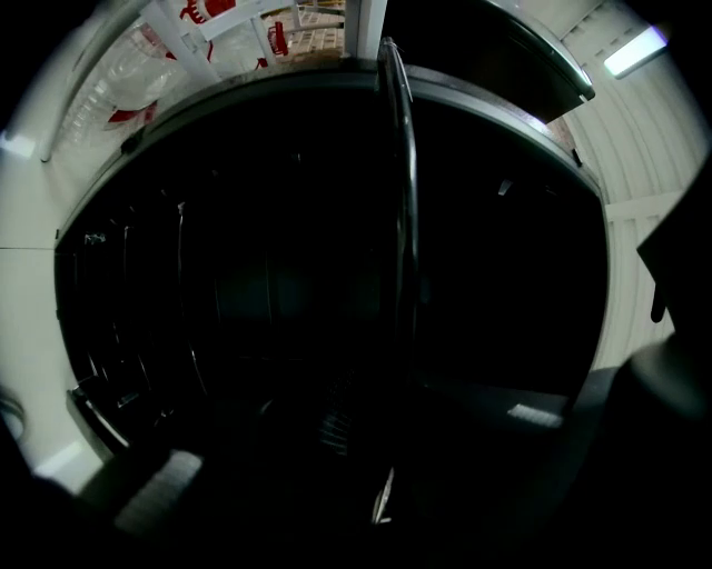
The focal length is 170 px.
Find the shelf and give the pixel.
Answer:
(397, 221)

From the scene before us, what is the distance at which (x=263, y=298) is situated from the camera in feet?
1.034

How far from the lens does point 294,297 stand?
1.061ft
